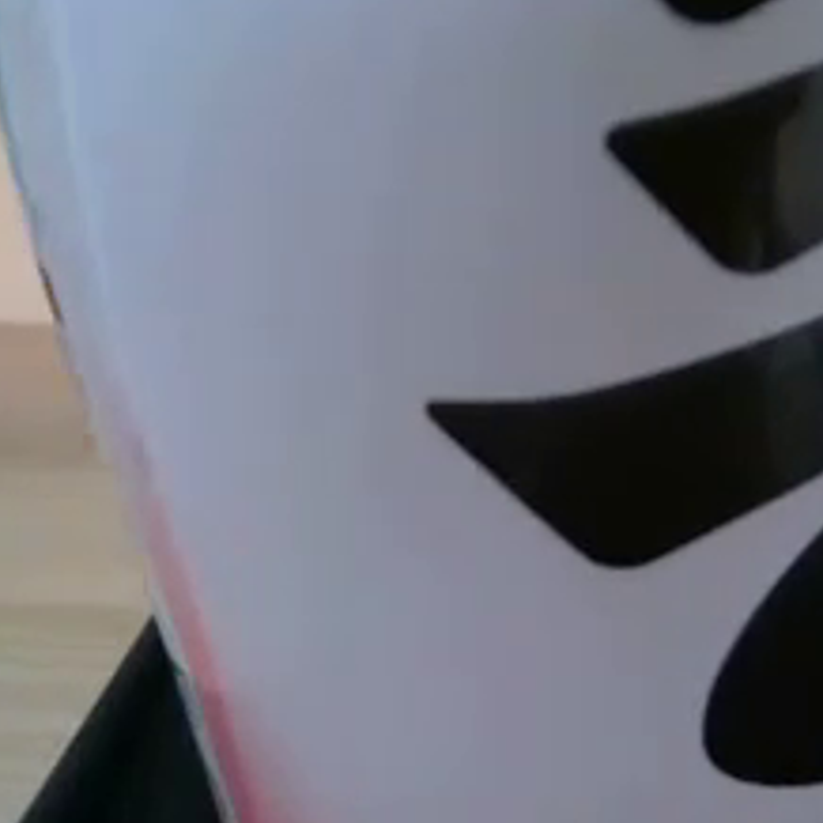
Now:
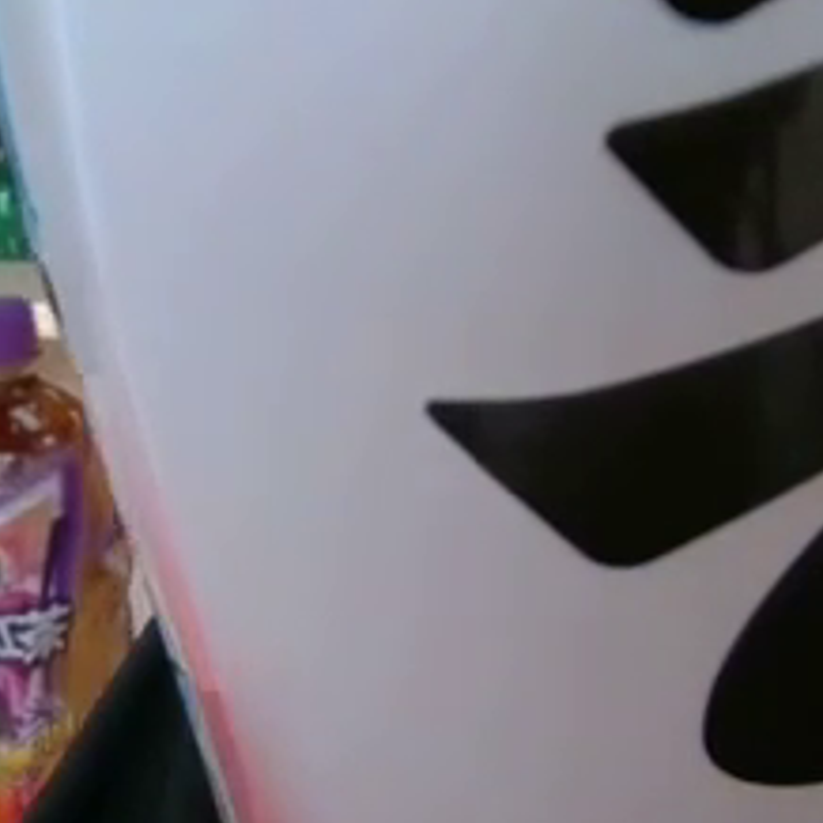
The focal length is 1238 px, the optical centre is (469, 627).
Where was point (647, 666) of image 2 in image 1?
moved
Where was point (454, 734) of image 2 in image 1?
moved
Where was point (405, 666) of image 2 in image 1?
moved
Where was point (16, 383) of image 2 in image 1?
out of view
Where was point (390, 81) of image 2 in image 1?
moved
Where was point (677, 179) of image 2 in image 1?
on the gripper
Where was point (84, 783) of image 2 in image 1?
on the gripper
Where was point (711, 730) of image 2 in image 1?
on the gripper
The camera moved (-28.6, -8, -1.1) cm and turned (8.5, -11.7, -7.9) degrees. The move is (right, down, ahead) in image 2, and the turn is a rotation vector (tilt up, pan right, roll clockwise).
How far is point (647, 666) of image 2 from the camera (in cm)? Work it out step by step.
Match in image 1: it moved, so can't triangulate
Depth ≈ 6.2 cm
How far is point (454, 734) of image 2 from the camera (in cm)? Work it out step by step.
Match in image 1: it moved, so can't triangulate
Depth ≈ 6.6 cm
